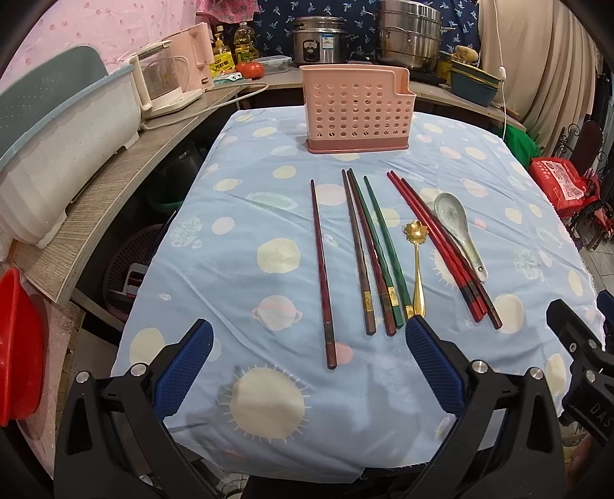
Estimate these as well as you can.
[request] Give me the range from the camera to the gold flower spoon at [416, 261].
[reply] Approximately 230 millimeters
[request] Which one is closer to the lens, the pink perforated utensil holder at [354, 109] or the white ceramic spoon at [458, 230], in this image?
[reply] The white ceramic spoon
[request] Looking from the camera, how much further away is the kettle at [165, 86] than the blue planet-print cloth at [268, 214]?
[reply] Approximately 147 millimeters
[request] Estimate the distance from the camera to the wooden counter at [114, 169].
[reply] Approximately 313 millimeters
